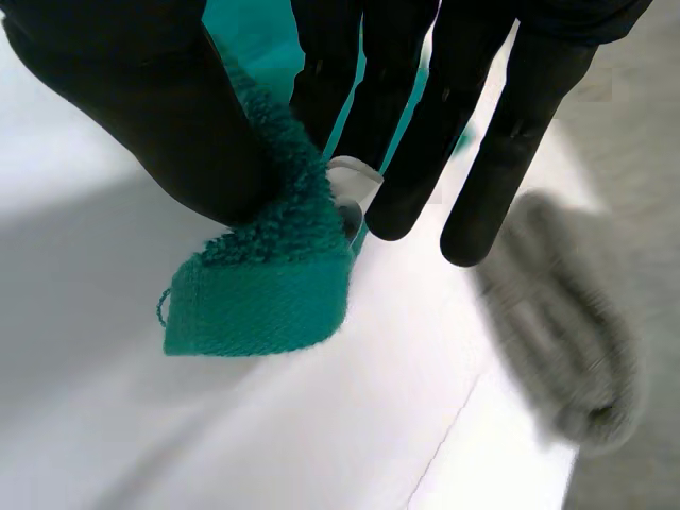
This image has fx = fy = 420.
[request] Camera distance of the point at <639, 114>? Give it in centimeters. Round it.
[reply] About 54 centimeters.
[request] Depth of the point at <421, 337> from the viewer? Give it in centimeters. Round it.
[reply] It's about 27 centimeters away.
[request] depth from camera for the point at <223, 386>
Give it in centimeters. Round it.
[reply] Approximately 18 centimeters.
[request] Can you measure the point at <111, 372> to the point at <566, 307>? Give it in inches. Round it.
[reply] About 11 inches, straight-line.
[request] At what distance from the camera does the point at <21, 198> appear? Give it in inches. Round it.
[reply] It's about 6 inches away.
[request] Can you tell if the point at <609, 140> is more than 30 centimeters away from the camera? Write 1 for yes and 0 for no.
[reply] 1
